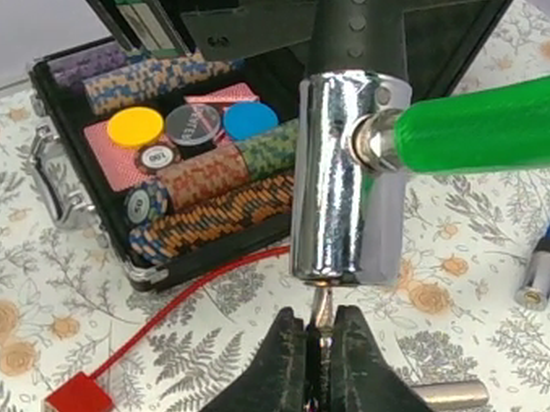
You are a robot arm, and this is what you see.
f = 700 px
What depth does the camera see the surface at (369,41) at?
13.2 cm
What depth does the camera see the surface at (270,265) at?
56.3 cm
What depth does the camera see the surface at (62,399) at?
46.9 cm
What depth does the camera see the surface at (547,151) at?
8.1 cm
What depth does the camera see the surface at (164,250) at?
53.2 cm
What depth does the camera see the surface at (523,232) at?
57.3 cm
